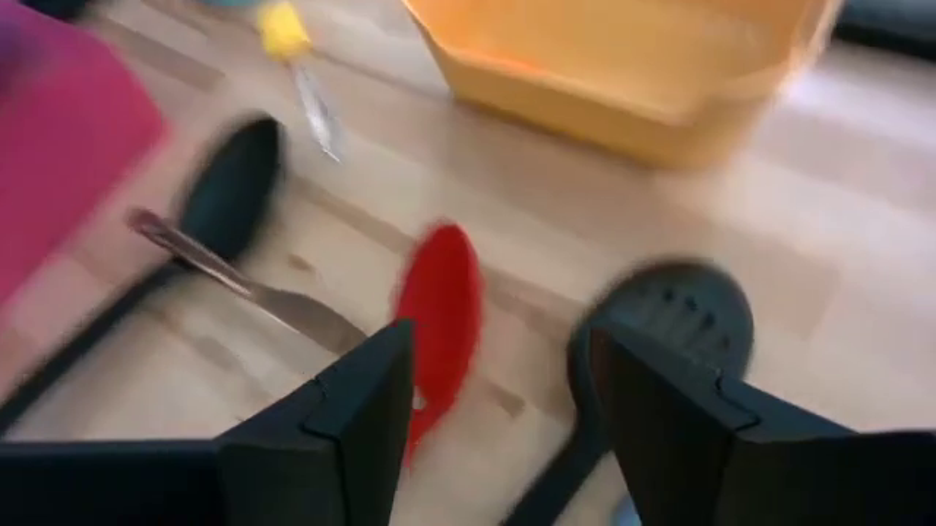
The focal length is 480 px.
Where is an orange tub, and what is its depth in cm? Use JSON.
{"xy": [645, 75], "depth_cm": 28.9}
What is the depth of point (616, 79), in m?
0.291
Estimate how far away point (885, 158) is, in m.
0.245
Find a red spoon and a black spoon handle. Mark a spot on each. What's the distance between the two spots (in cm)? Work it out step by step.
Red spoon: at (440, 292), depth ≈ 21.0 cm
Black spoon handle: at (547, 497), depth ≈ 19.9 cm
Offset in the image plane ≈ 9.6 cm
Depth offset = 21.0 − 19.9 = 1.1 cm
Total distance = √(offset in the image plane² + depth offset²) = √(9.6² + 1.1²) = 9.7 cm
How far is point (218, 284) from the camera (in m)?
0.285
